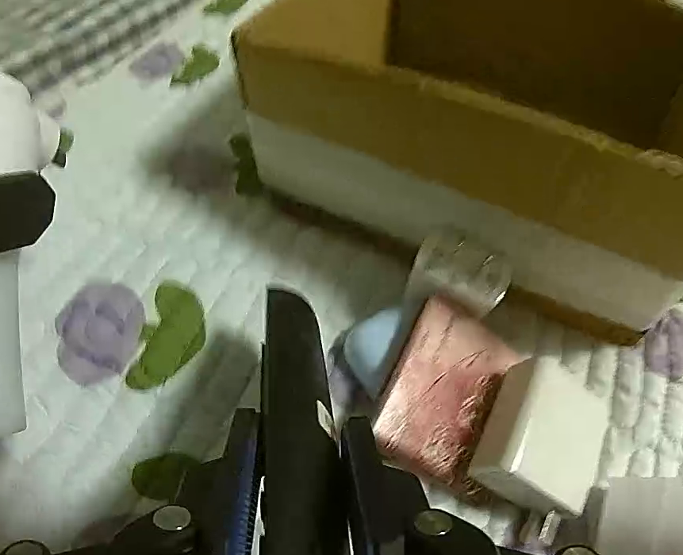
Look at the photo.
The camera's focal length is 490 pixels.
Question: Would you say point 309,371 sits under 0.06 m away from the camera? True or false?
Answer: false

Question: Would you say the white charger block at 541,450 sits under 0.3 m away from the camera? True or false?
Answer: true

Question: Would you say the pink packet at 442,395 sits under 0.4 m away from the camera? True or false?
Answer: true

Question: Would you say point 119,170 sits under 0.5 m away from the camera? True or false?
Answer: true

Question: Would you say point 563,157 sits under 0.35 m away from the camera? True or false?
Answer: true

